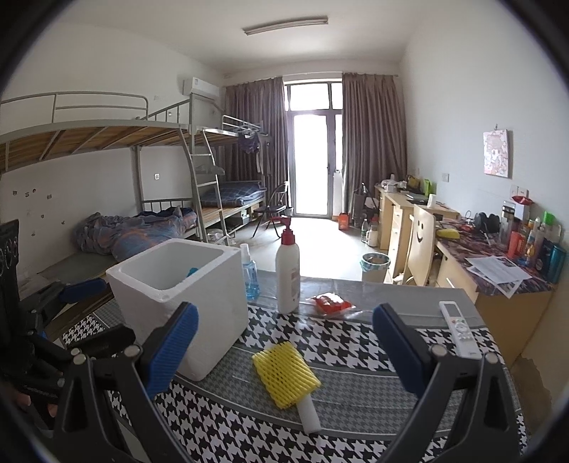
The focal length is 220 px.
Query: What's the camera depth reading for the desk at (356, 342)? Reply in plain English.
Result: From where the picture was taken, the desk at (356, 342) is about 0.35 m away.
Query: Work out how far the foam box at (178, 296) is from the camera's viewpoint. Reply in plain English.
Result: The camera depth at the foam box at (178, 296) is 0.23 m.
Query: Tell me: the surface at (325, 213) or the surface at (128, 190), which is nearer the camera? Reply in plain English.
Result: Of the surface at (325, 213) and the surface at (128, 190), nearest the camera position is the surface at (128, 190).
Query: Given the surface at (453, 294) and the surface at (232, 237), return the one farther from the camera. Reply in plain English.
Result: Comparing how far the surface at (453, 294) and the surface at (232, 237) are from the camera, the farther is the surface at (232, 237).
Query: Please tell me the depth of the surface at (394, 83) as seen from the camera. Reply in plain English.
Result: The distance between the lens and the surface at (394, 83) is 2.65 m.
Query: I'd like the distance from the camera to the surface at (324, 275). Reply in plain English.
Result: The z-distance from the camera to the surface at (324, 275) is 2.10 m.
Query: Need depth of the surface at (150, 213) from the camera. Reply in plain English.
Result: The surface at (150, 213) is at a depth of 2.17 m.
